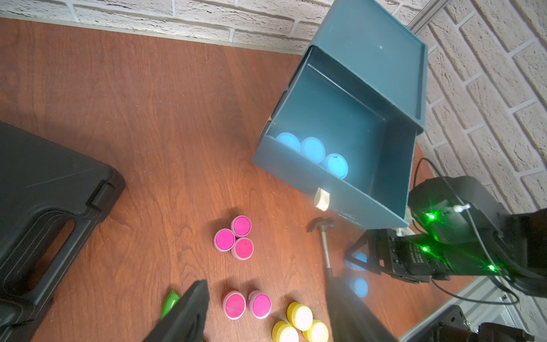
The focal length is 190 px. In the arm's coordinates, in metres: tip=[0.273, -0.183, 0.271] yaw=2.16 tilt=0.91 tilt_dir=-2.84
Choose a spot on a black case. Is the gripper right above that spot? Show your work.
Black case: pixel (57, 185)
Where the gripper would land: (216, 267)
Gap right in the image ≈ -0.206 m
Gap up in the image ≈ 0.090 m
Image right, in the arm's axes = (cos(yaw), sin(yaw)) = (cos(2.16), sin(2.16)) = (-0.556, 0.831)
Image up, in the arm's axes = (-sin(yaw), cos(yaw)) = (-0.831, -0.556)
Move = gap right × image right + gap up × image up = -0.206 × (-0.556, 0.831) + 0.090 × (-0.831, -0.556) = (0.040, -0.221) m
Goal = tip + move = (0.273, -0.183) + (0.040, -0.221) = (0.313, -0.404) m
Length of the move = √(0.040² + (-0.221)²) = 0.225 m
Lined up (within 0.02 m)? 0.225 ≥ 0.02, so no
